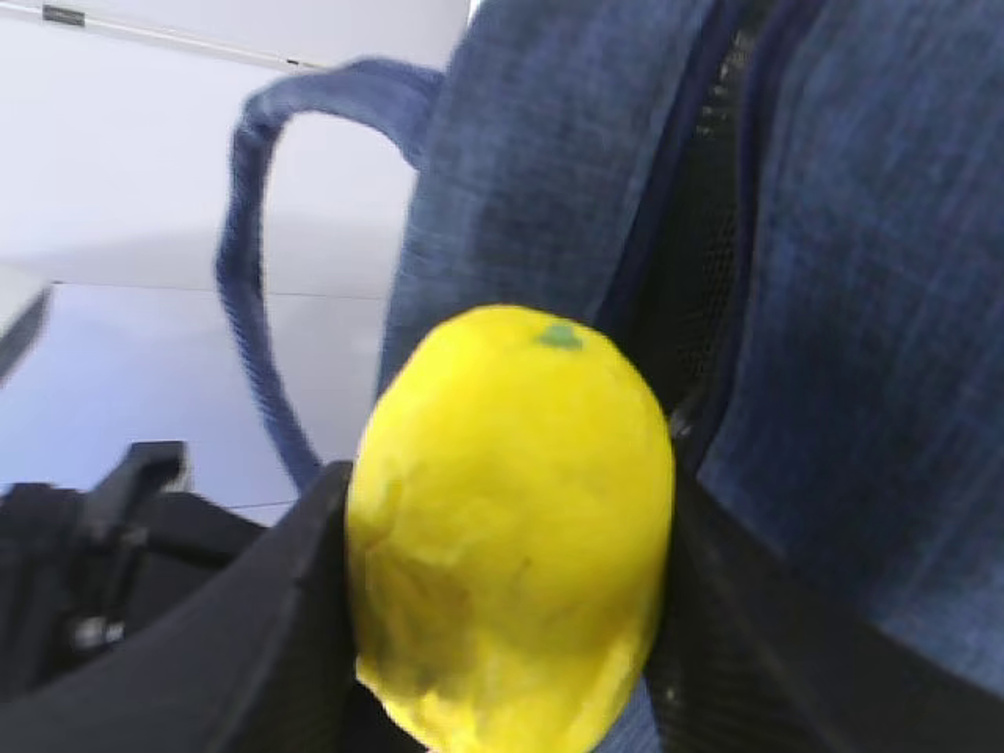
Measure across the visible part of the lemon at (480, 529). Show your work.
Actual size ≈ 4.0 cm
Edges: (347, 529), (667, 529)
Size in pixels = 667 - 347 = 320 px
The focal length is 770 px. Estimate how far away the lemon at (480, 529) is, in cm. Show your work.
Depth = focal length * actual size / size in pixels = 770 * 4.0 / 320 = 9.6 cm
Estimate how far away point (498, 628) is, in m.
0.094
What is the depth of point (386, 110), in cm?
14.2
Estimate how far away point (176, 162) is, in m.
1.015
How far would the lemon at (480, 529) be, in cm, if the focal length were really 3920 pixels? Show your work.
Depth = focal length * actual size / size in pixels = 3920 * 4.0 / 320 = 49.0 cm
